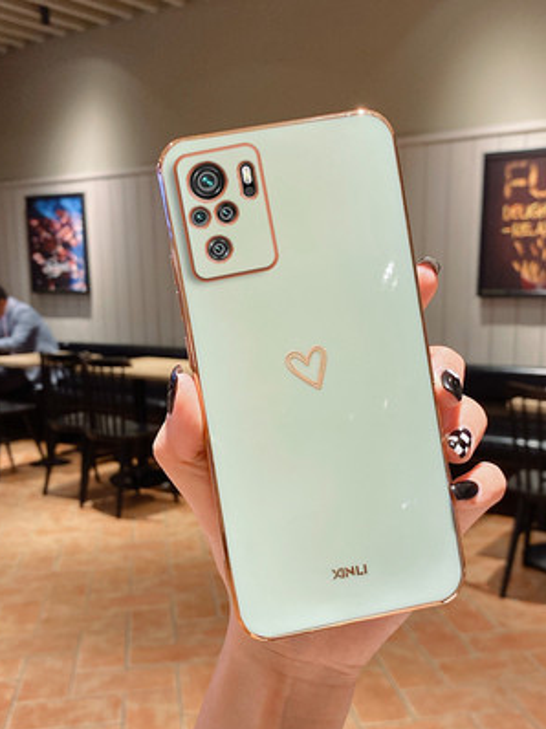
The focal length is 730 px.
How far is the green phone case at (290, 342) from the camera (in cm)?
24.1
